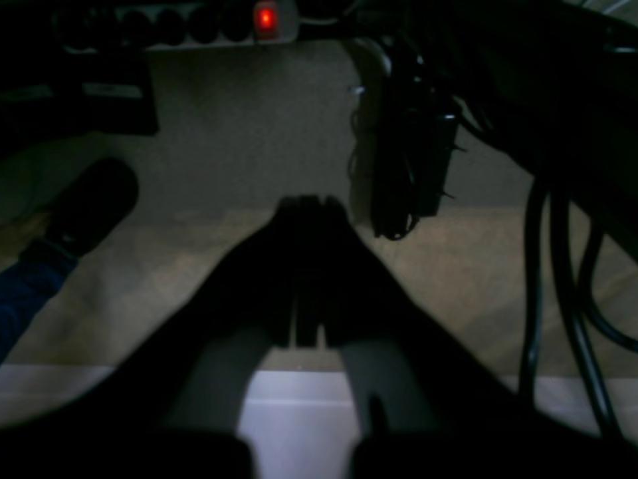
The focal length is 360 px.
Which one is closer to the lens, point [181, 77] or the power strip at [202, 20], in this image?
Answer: The power strip at [202, 20]
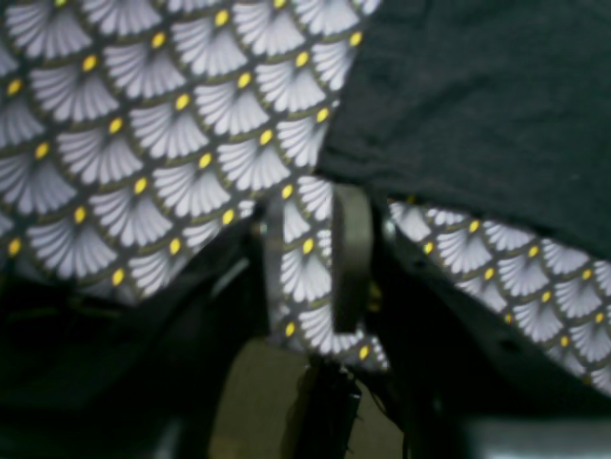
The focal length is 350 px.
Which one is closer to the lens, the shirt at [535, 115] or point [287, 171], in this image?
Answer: Point [287, 171]
